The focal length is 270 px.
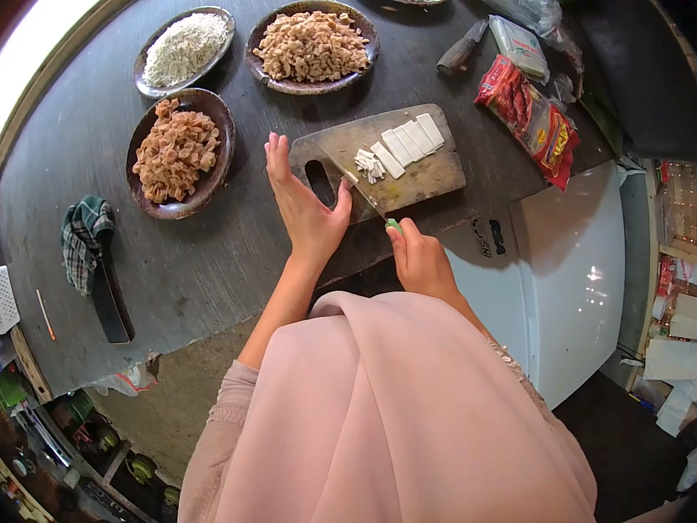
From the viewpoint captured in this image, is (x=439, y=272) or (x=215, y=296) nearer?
(x=439, y=272)

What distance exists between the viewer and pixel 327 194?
1.155 feet

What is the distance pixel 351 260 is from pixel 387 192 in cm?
10.8

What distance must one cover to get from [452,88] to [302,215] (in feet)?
1.02

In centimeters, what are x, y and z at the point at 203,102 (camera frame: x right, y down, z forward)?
(-19.9, -22.3, 28.3)

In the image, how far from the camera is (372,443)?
0.436 feet

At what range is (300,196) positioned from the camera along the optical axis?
0.28m

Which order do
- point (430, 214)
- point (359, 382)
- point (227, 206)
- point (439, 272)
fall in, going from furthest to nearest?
1. point (430, 214)
2. point (227, 206)
3. point (439, 272)
4. point (359, 382)

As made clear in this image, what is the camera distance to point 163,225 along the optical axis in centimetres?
33.2

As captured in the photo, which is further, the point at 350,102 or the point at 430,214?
the point at 430,214

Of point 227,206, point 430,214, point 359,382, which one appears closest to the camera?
point 359,382

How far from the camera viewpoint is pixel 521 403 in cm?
13.2

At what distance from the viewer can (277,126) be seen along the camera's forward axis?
1.065ft

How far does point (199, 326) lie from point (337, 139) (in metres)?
0.35

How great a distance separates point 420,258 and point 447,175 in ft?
0.45

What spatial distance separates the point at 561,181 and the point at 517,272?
0.28 metres

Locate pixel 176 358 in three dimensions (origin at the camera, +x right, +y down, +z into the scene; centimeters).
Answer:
(-110.3, 60.9, 137.3)

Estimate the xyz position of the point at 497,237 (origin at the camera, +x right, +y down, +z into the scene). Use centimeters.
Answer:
(39.0, -6.6, 62.1)

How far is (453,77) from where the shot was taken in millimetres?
329

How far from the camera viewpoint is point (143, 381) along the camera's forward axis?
3.835ft

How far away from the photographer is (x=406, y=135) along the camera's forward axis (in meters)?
0.33

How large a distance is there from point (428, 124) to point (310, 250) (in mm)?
239

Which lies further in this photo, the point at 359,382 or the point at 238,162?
the point at 238,162
